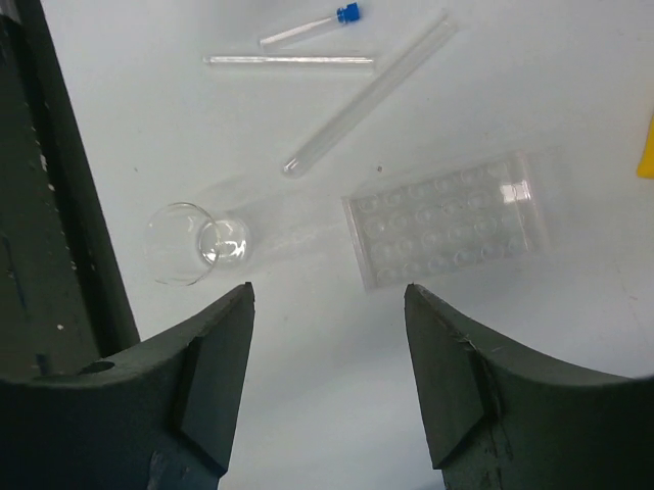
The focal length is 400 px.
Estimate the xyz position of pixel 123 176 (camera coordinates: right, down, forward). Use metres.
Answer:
(-0.188, -0.065, 0.358)

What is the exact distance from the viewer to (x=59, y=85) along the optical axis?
373mm

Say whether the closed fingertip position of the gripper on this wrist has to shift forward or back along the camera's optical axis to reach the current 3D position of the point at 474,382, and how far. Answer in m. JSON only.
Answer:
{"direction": "back", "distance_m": 0.072}

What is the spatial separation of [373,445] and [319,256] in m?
0.159

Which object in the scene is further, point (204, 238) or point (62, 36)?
point (62, 36)

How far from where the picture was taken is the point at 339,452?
32.5cm

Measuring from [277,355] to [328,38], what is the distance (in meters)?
0.267

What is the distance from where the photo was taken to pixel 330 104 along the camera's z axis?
328 millimetres

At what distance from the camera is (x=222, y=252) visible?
34.2cm

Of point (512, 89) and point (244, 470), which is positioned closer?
point (512, 89)

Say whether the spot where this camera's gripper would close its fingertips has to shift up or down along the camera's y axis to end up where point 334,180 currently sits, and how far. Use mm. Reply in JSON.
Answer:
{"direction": "up", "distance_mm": 72}

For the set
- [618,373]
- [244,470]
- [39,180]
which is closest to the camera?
[618,373]

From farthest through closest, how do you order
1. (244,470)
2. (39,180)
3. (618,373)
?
(39,180)
(244,470)
(618,373)

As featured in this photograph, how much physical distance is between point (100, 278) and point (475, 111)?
358mm

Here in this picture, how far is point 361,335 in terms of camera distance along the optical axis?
32.3 centimetres

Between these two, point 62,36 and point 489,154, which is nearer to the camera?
point 489,154

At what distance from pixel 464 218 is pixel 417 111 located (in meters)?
0.093

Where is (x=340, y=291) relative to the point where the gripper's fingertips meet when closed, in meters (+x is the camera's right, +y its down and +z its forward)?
(0.009, 0.019, 0.176)

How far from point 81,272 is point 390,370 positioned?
29.2cm

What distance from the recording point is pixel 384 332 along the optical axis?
1.050 feet

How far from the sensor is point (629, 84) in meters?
0.295

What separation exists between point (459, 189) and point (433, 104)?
2.78 inches

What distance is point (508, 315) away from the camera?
1.003ft

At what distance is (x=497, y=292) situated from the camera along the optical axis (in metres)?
0.307

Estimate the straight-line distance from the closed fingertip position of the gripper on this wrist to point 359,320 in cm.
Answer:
18.0

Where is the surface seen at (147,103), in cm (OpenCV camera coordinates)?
(-16.4, -12.9, 35.4)

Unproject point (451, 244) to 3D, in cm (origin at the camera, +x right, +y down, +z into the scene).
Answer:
(9.4, -0.2, 31.3)
